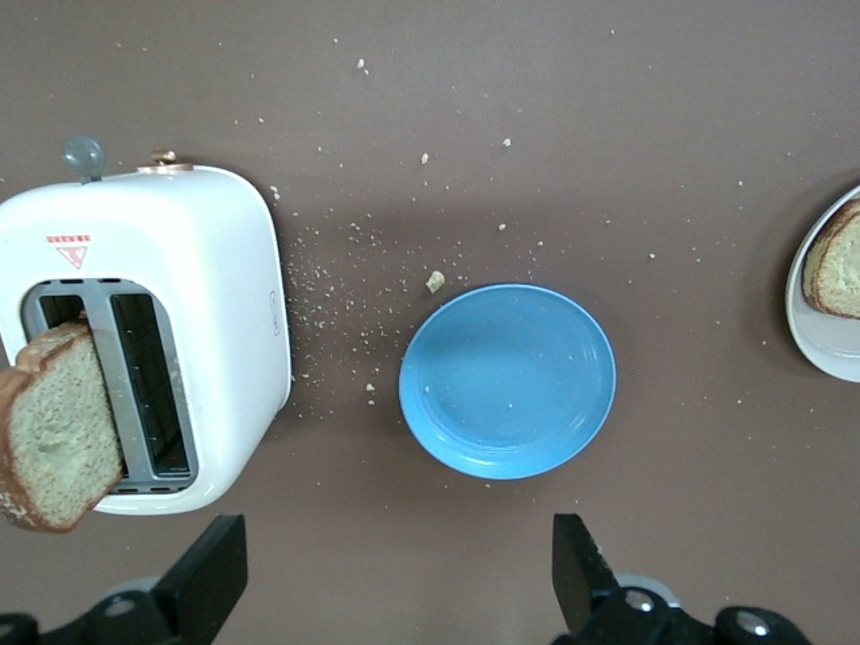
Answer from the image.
Input: Trimming the picture strip by strip from its bottom, does the toaster at (x=156, y=251) survive longer than the slice at (x=61, y=462)?
Output: Yes
Input: Working up from the photo's lower edge, would the slice at (x=61, y=462) be met sooner than the red warning triangle label at (x=73, y=254)?
Output: Yes
